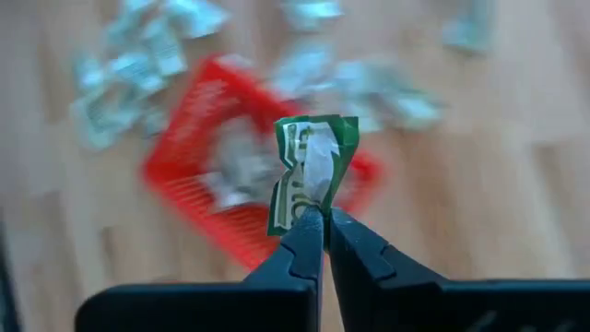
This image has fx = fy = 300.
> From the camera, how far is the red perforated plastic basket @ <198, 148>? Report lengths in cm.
About 26.2 centimetres
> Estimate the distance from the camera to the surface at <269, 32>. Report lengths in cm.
About 25.6 centimetres
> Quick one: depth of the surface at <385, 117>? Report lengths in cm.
About 23.3 centimetres
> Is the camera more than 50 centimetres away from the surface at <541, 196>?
No
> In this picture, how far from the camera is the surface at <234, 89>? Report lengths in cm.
About 23.5 centimetres
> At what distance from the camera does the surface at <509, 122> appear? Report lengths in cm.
About 21.3 centimetres
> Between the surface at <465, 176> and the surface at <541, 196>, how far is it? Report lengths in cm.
About 5.1 centimetres
